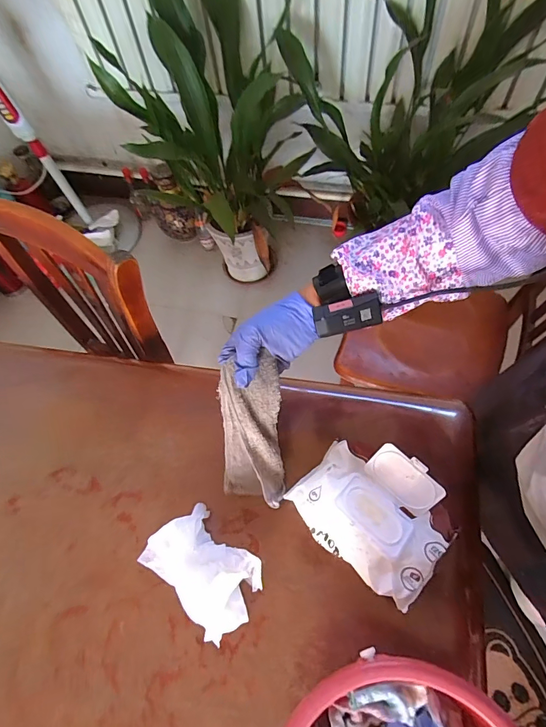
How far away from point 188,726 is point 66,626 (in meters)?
0.191

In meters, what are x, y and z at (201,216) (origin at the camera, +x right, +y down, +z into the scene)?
(-0.278, -0.572, 1.563)

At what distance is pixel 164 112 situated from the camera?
1041 millimetres

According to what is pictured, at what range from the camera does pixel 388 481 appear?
0.463 m

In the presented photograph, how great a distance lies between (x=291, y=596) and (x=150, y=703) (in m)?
0.197

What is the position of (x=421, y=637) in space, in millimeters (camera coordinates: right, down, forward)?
(203, 374, 504)

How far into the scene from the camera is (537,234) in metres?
0.315

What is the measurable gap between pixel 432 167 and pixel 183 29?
2.436ft

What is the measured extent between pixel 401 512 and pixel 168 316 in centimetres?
129.3

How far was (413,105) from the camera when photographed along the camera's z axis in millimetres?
1111

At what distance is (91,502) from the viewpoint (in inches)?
21.78

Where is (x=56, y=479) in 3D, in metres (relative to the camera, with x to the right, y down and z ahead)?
(-0.318, 0.174, 0.576)

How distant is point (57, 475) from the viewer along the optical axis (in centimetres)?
57.8

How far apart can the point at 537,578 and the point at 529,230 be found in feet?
1.068

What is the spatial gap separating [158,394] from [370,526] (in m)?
0.373

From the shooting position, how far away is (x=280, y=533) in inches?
20.14

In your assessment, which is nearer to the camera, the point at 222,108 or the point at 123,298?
the point at 123,298

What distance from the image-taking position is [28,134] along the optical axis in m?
1.395

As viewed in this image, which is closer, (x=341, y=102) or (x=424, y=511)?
(x=424, y=511)

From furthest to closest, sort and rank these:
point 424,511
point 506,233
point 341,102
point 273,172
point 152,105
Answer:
point 273,172 → point 341,102 → point 152,105 → point 424,511 → point 506,233

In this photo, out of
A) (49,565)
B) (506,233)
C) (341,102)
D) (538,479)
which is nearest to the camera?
(506,233)

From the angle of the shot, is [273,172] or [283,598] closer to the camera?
[283,598]

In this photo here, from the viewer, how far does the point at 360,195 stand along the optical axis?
4.212 ft
